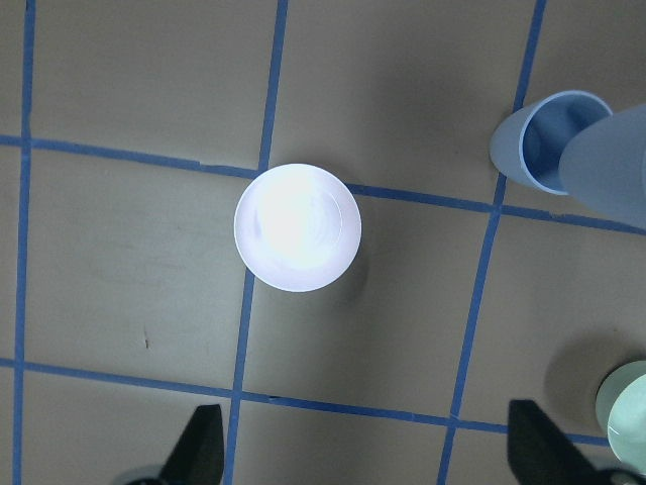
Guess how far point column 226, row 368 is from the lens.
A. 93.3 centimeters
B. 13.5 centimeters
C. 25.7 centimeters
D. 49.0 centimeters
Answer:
D.
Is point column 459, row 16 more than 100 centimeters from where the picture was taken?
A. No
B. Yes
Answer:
A.
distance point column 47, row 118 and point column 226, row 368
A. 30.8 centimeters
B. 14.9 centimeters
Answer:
A.
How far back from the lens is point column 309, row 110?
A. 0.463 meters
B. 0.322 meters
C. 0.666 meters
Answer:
A.
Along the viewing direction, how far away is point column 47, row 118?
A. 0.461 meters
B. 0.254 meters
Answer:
A.
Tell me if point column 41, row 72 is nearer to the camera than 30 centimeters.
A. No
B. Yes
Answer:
A.
